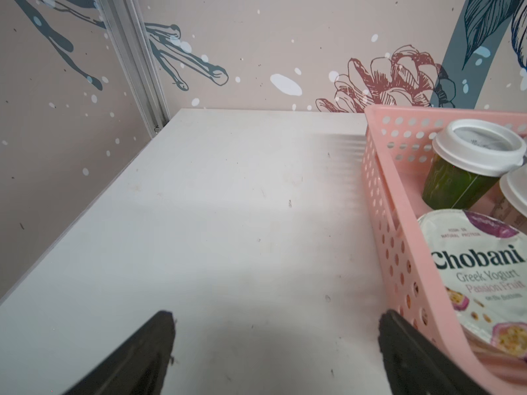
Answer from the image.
Q1. Need the left-right offset of the small cup seen at (478, 146) wrt the fingertips. Tell me briefly.
A1. Close to 18.1 cm right.

Q2. Compute the lateral displacement of the Chobani lid seen at (498, 283) from the center of the fingertips. Tell me briefly.
A2. Should be 13.8 cm right.

Q3. From this vantage point, how far off is the Chobani lid seen at (498, 283)? Tell me briefly.
A3. It's roughly 13.8 cm from the lens.

Q4. remaining TCP advance to the small cup seen at (478, 146)? Tell me briefly.
A4. Approximately 13.3 cm.

